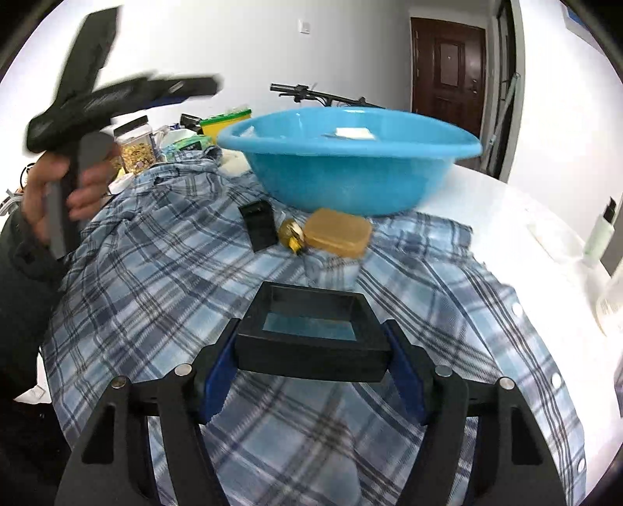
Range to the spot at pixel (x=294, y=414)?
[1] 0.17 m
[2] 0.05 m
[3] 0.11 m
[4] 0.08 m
[3]
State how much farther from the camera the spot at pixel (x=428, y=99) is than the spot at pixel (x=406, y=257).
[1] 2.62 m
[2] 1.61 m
[1]
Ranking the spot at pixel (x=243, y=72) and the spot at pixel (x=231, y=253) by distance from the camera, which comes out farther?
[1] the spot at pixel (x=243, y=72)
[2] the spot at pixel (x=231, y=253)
[1]
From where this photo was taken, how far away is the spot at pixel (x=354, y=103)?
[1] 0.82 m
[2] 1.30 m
[1]
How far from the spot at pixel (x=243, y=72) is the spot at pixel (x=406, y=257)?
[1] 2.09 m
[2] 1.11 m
[2]
